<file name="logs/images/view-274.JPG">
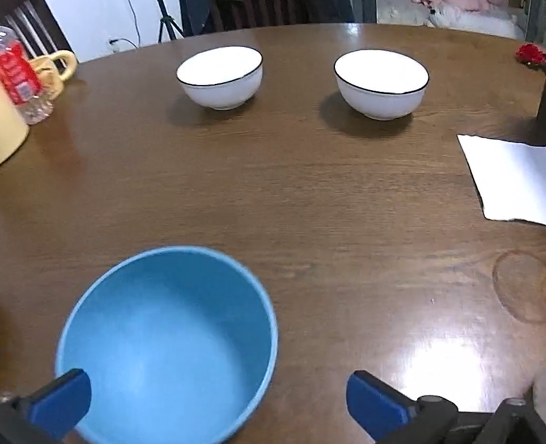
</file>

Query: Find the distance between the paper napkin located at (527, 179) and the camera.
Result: around 0.392m
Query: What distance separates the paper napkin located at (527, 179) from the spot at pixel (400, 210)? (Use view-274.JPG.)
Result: around 0.181m
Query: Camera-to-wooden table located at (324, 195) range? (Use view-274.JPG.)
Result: around 0.399m
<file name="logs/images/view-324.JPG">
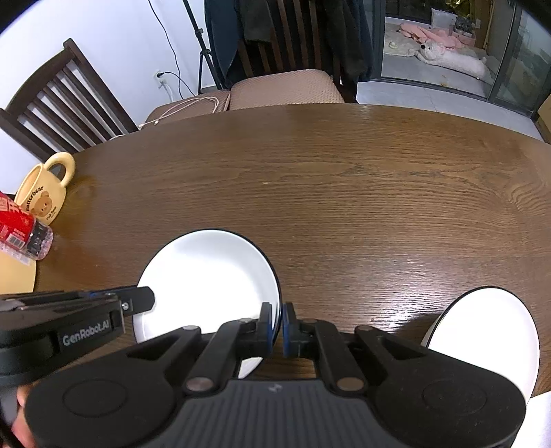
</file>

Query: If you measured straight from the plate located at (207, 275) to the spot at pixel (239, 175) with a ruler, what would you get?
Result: around 0.147m
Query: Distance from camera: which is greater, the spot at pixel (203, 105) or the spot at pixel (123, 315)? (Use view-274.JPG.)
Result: the spot at pixel (203, 105)
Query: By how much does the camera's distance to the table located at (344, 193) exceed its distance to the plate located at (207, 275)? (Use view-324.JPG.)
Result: around 0.075m
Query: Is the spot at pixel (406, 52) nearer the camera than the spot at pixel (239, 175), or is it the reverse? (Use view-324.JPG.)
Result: the spot at pixel (239, 175)
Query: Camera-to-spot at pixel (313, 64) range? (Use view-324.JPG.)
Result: around 0.774m
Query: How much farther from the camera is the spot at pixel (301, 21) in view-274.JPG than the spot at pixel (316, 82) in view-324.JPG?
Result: 0.566m
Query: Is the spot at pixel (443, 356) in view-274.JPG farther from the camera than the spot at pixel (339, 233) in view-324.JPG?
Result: yes
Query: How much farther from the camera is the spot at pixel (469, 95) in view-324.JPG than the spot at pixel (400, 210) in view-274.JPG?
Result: 0.933m
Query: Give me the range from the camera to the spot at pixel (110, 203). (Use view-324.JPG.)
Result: around 0.309m
